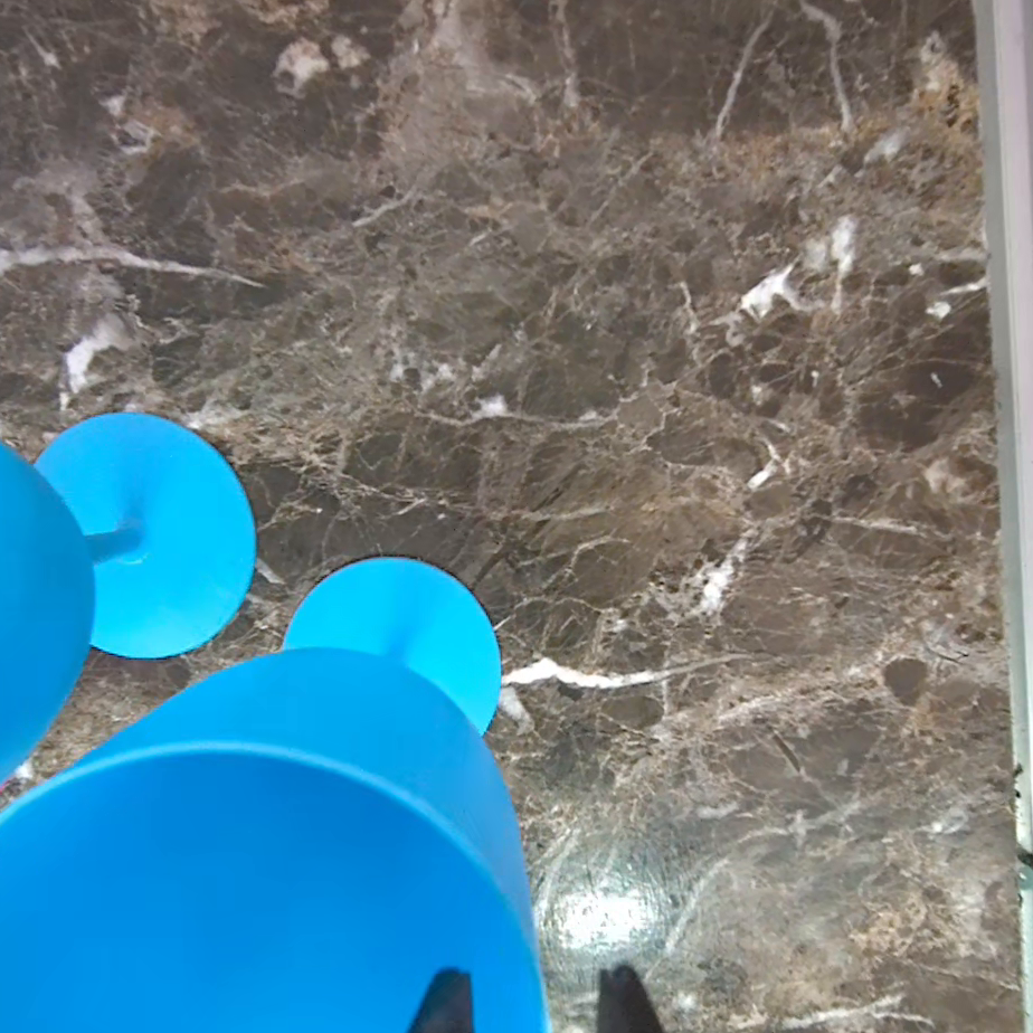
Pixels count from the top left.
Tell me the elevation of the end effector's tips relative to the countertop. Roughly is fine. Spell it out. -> Seventeen centimetres.
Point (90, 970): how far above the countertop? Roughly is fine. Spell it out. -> Fourteen centimetres.
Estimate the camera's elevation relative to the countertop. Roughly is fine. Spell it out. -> Twenty-five centimetres.
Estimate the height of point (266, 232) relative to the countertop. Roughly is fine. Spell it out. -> Zero centimetres.
